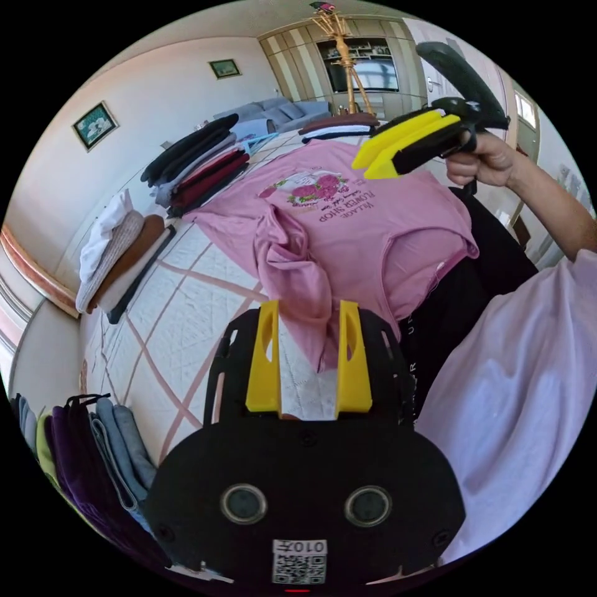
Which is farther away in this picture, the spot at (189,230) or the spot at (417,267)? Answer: The spot at (189,230).
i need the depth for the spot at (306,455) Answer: 4.2 cm.
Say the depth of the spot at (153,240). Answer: 41.8 cm.
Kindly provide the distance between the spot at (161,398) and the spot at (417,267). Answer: 45.5 cm.
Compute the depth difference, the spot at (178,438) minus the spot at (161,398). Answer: -3.6 cm.
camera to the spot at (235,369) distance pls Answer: 7.5 cm.
